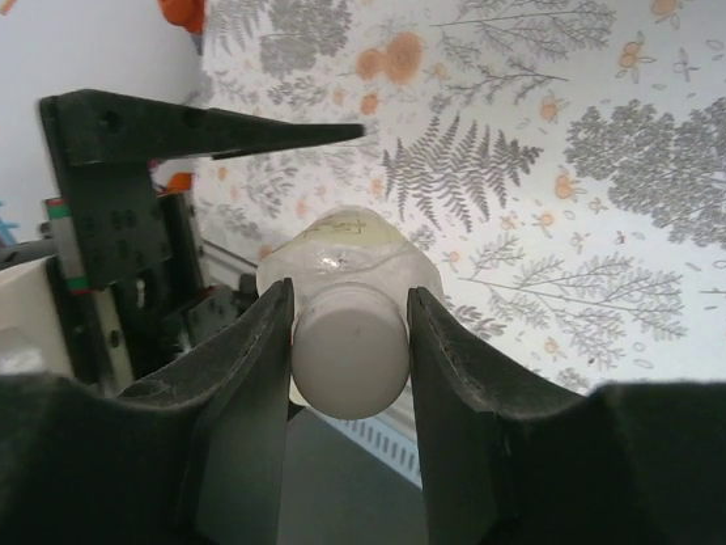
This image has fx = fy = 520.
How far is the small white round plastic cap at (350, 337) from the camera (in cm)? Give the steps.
Actual span ≈ 3.4 cm
Edges: (350, 283), (350, 418)
Span in pixels = 418 − 283 = 135 px
Depth = focal length × actual span ÷ span in pixels = 520 × 3.4 ÷ 135 = 13.1 cm
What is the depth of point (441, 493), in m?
0.088
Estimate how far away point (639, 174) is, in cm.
33.9
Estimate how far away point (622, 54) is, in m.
0.344
